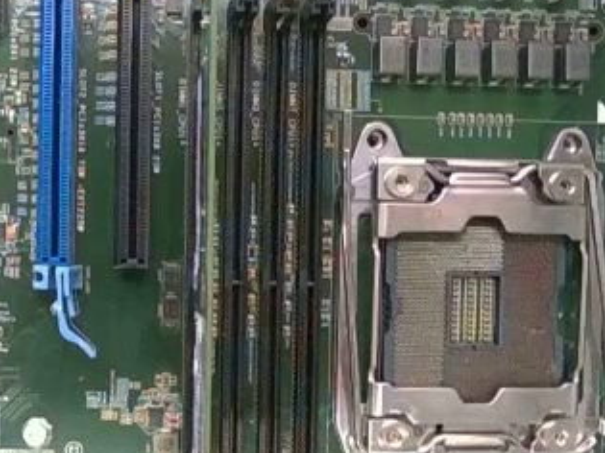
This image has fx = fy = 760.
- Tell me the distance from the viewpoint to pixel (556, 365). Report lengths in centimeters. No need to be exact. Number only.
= 22
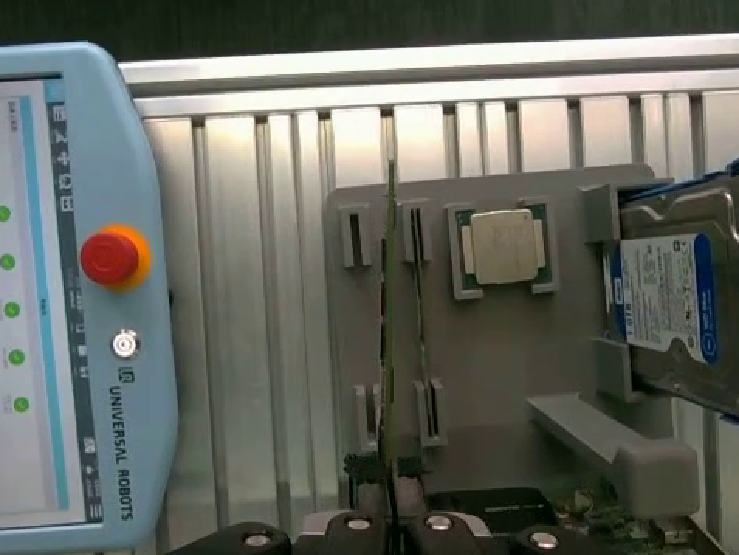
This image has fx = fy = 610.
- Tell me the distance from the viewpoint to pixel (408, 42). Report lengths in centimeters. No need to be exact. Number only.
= 124
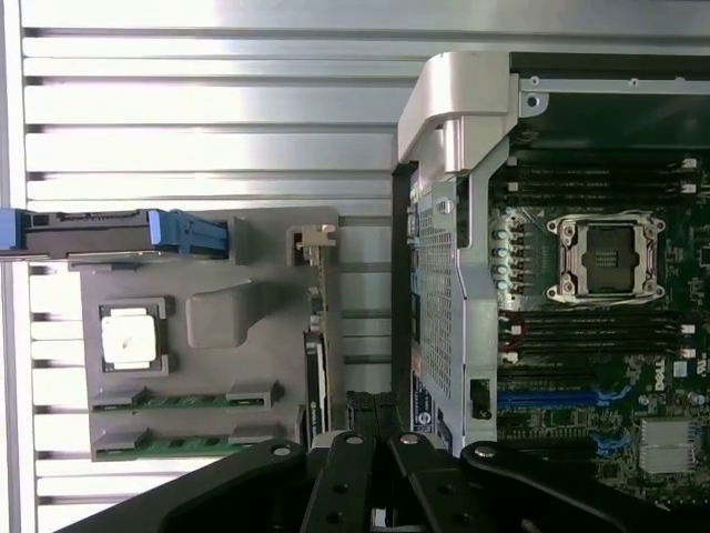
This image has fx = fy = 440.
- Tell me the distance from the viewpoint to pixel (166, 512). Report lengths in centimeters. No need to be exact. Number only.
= 8
